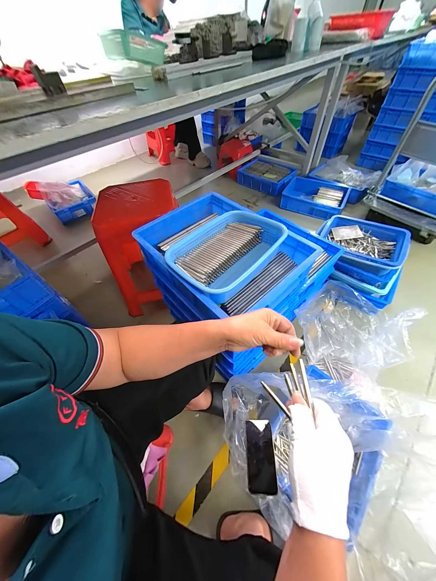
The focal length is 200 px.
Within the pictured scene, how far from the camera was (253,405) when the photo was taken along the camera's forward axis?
677 millimetres

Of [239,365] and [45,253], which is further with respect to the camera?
[45,253]

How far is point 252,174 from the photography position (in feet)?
5.353

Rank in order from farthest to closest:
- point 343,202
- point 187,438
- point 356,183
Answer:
point 356,183
point 343,202
point 187,438

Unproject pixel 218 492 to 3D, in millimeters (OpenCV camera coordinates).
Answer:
(2, 603, 598)

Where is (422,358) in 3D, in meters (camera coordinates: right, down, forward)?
(0.800, 0.264, 0.785)

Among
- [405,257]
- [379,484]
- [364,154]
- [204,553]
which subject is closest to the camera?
[204,553]

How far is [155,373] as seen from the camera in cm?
34.7

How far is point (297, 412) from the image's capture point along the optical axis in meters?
0.250

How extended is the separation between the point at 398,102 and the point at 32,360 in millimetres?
2396

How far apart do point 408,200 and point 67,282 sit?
1979 millimetres

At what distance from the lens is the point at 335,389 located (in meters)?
0.486

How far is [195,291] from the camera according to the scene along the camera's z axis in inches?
16.52

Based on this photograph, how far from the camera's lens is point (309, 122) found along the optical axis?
189.0 cm

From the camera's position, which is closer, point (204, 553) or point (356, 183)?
point (204, 553)

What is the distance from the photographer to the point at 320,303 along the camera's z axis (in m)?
0.880

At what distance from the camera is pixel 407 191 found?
3.682ft

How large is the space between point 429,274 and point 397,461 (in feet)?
3.208

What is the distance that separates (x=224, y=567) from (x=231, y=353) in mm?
335

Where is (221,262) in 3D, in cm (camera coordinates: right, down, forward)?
(1.0, -7.1, 50.9)

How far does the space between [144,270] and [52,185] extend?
2.981ft

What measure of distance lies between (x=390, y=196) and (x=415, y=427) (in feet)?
4.088

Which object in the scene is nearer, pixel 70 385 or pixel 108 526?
pixel 108 526
